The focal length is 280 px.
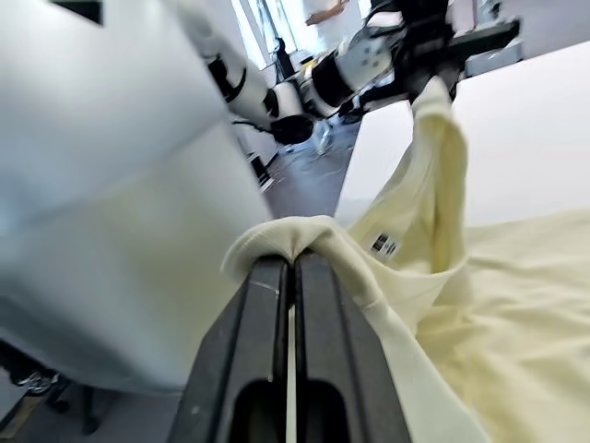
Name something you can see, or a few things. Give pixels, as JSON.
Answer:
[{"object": "small printed label", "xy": [382, 244]}]

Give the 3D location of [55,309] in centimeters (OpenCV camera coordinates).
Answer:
(-12.3, 3.7, 14.4)

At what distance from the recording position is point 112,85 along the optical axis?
15.8 cm

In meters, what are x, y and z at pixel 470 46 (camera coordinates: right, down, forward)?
(0.137, -0.148, 0.217)

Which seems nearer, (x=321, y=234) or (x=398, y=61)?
(x=321, y=234)

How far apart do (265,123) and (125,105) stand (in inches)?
10.31

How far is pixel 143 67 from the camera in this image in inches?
6.84

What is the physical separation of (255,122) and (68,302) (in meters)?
0.328

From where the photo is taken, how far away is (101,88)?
153 mm

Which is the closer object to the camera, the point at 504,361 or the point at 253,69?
the point at 504,361

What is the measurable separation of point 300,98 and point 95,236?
0.326m

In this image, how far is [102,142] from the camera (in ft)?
0.491

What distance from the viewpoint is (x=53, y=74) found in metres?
0.138

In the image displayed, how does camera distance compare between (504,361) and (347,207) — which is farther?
(347,207)

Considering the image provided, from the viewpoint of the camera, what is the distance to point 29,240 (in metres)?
0.130

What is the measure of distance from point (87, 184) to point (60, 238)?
3.0cm

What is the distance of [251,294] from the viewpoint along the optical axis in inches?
2.79

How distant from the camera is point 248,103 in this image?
368 millimetres
